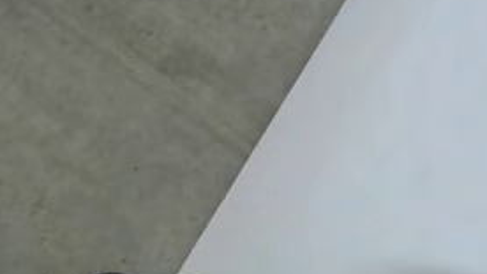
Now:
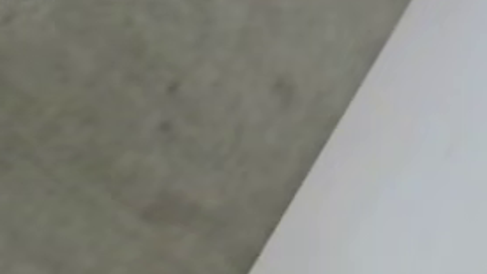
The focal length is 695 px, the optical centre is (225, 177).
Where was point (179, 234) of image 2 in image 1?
[195, 87]
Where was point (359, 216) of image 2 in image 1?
[383, 56]
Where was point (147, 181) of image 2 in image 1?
[162, 32]
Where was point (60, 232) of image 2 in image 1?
[75, 82]
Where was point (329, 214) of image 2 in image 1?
[351, 61]
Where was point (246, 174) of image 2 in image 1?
[263, 28]
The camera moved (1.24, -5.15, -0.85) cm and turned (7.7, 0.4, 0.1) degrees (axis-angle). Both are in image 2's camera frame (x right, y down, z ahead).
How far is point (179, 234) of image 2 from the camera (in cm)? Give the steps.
In image 1: (195, 87)
Lens distortion: small
Corrected for the turn = (195, 87) rotated by (-7.7, -0.4, -0.1) degrees = (190, 181)
Shift in y = 181 - 234 = -53 px
Pixels from centre = 181 - 177 = 4 px
Depth = (focal length × move down - pixels from centre × move ahead) / shift = (695 × (-5.15) - 4 × (-0.85)) / (-53) = (-3579.25 - (-3.4)) / (-53) = -3575.85 / (-53) = 67.5 cm
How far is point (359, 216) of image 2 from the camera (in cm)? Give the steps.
In image 1: (383, 56)
Lens distortion: small
Corrected for the turn = (383, 56) rotated by (-7.7, -0.4, -0.1) degrees = (376, 150)
Shift in y = 150 - 216 = -66 px
Pixels from centre = 150 - 177 = -27 px
Depth = (focal length × move down - pixels from centre × move ahead) / shift = (695 × (-5.15) - (-27) × (-0.85)) / (-66) = (-3579.25 - 22.95) / (-66) = -3602.2 / (-66) = 54.6 cm
